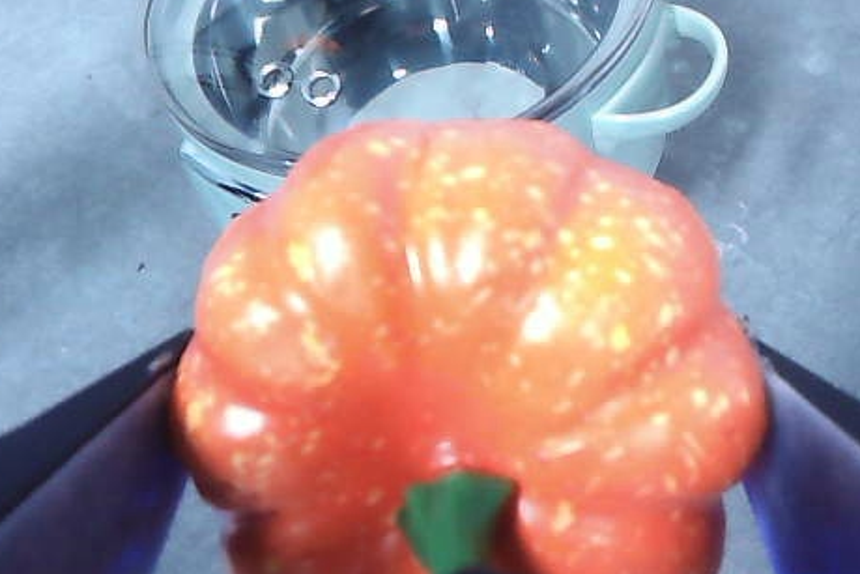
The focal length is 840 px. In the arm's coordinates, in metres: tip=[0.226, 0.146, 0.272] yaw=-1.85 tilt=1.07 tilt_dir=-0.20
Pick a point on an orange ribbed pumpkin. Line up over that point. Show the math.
Orange ribbed pumpkin: at (470, 363)
Going straight down, the gripper lands at: (464, 352)
Offset right in the picture ≈ 0.005 m
Offset up in the picture ≈ -0.022 m
Picture right, in the arm's axes = (cos(yaw), sin(yaw)) = (cos(-1.85), sin(-1.85)) = (-0.276, -0.961)
Picture up, in the arm's axes = (-sin(yaw), cos(yaw)) = (0.961, -0.276)
Move = offset right * picture right + offset up * picture up = 0.005 * (-0.276, -0.961) + (-0.022) * (0.961, -0.276) = (-0.023, 0.001) m
Goal = tip + move = (0.226, 0.146) + (-0.023, 0.001) = (0.203, 0.147) m
Length of the move = sqrt((-0.023)^2 + 0.001^2) = 0.023 m
Lined up before the move (within 0.02 m)? 0.023 >= 0.02, so no
